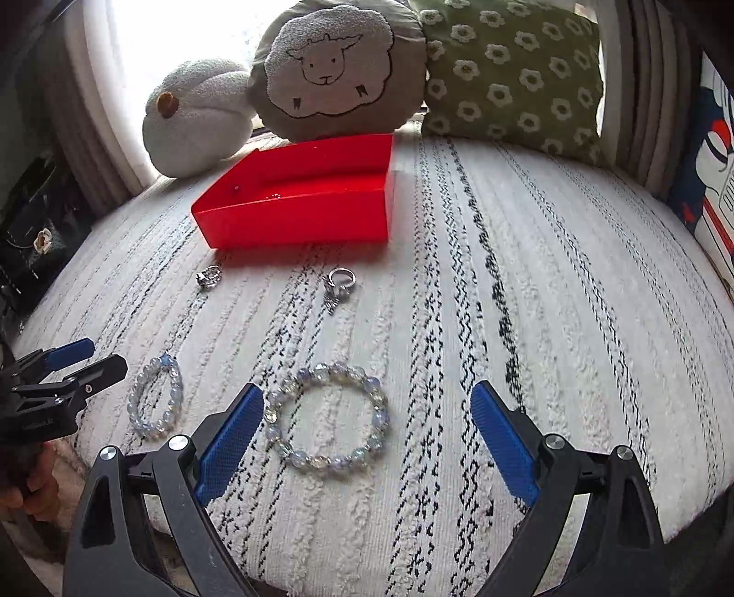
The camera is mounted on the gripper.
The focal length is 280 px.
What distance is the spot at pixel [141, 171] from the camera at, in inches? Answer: The depth is 23.0 in.
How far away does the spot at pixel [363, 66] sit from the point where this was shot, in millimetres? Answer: That's 354 mm.
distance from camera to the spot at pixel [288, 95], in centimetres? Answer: Looks like 40.3 cm.
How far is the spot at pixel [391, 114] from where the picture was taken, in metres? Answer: Roughly 0.431 m.
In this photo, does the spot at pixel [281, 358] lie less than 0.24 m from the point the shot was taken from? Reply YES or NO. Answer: YES.
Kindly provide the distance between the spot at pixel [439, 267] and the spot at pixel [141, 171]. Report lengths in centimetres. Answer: Looks like 90.3 cm.
